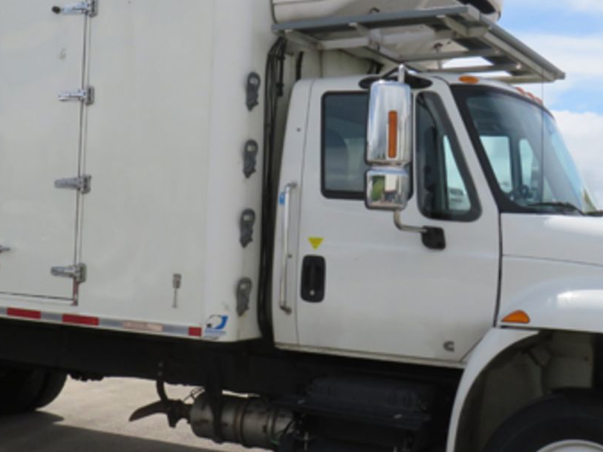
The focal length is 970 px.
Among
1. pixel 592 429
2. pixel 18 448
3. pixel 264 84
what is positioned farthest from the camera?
pixel 18 448

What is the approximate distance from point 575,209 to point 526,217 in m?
0.41

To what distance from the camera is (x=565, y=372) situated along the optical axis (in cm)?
537

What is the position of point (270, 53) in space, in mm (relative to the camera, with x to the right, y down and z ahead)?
(-179, -981, 5532)

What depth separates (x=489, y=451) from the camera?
15.9 feet

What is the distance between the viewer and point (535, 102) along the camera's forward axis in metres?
5.85

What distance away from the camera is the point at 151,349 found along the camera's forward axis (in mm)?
5964

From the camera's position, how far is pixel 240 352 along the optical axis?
18.9ft

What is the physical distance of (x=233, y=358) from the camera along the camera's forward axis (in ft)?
18.9

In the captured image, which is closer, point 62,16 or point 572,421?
point 572,421

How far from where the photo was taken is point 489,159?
17.1ft

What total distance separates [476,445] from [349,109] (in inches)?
76.4

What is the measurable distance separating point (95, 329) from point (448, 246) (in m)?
2.27

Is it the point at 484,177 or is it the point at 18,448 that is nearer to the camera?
the point at 484,177

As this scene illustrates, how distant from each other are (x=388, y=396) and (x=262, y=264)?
1007mm

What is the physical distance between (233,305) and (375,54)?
1.98 metres

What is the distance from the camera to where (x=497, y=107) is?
17.8 ft

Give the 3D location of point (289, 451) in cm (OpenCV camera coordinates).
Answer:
(-7, 122, 532)

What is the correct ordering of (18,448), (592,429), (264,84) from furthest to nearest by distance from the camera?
(18,448), (264,84), (592,429)

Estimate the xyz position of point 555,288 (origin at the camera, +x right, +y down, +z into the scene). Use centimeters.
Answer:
(122, 30, 491)

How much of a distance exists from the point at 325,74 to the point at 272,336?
1629 millimetres

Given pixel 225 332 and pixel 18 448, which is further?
pixel 18 448

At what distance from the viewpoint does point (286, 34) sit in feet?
18.2
